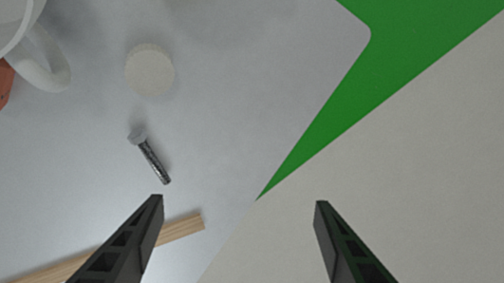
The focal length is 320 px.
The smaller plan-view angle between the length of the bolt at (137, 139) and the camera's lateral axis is 71°.
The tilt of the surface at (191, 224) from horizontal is 1°.
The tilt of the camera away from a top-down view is 36°.
